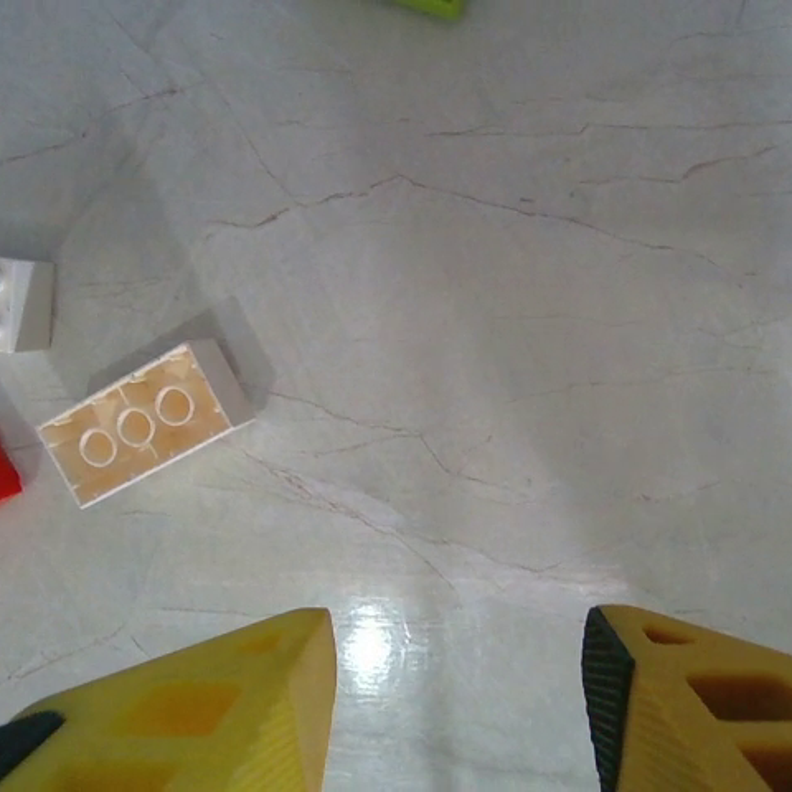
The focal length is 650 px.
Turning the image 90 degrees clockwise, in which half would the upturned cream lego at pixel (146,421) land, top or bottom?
top
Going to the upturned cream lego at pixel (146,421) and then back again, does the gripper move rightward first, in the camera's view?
no
